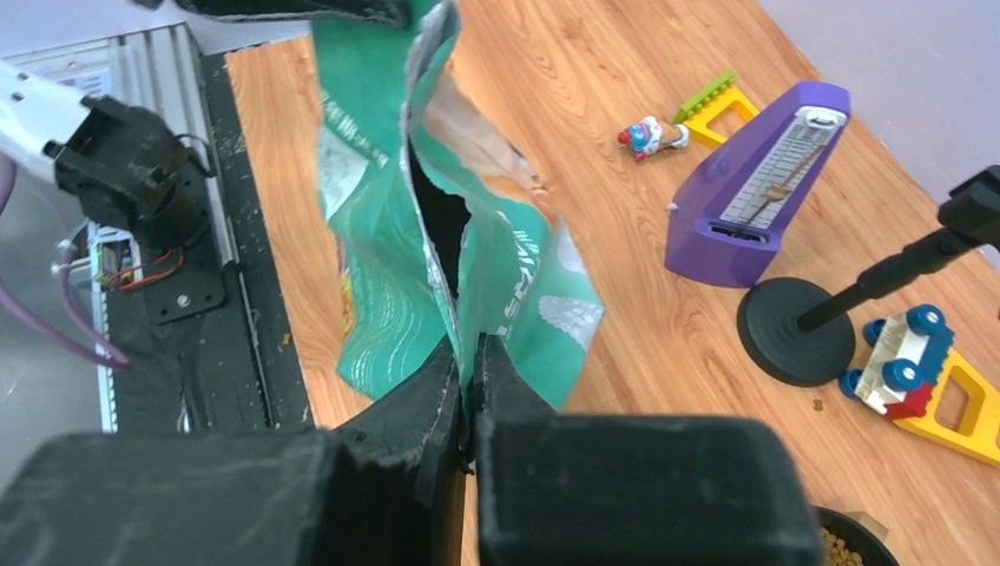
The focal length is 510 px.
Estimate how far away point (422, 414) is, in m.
0.09
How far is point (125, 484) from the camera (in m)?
0.03
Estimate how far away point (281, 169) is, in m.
0.55
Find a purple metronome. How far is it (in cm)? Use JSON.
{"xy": [741, 195], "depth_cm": 43.5}
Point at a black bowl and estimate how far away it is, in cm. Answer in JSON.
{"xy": [839, 524], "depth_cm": 38.1}
